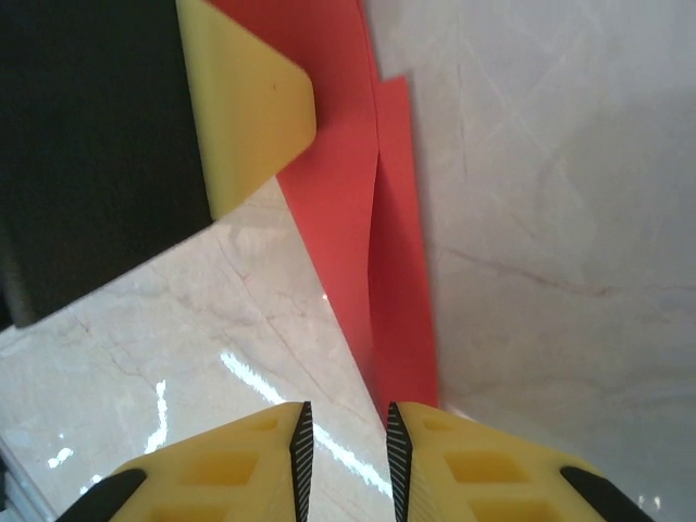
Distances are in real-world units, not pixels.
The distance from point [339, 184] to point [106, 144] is 54 mm.
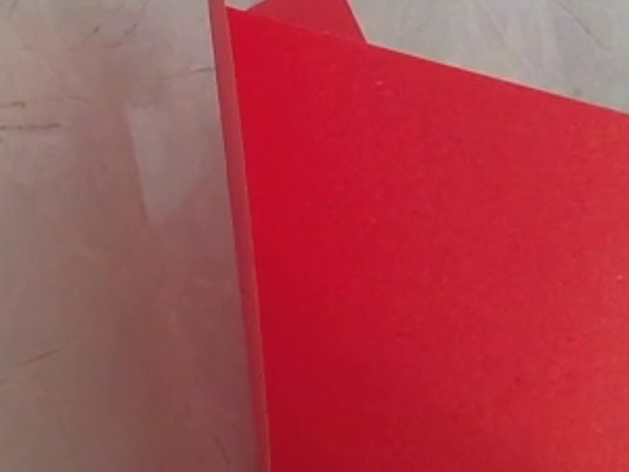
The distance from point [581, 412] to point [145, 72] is 72 mm.
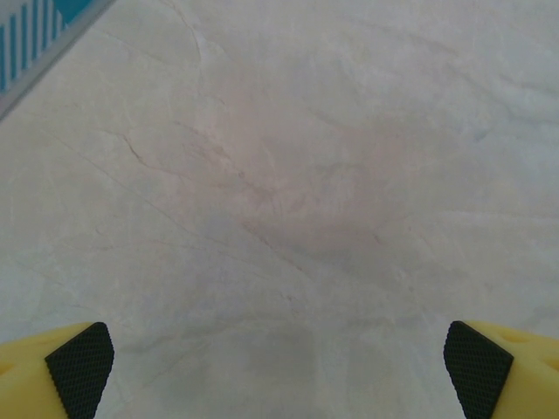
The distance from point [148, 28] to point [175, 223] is 141 mm.
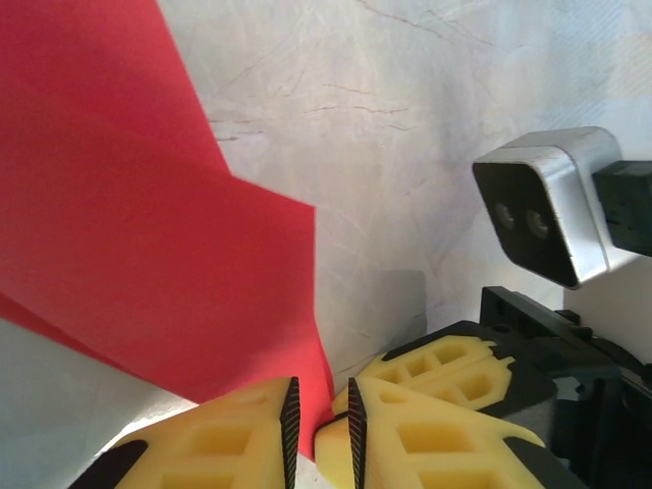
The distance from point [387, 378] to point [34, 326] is 105 mm.
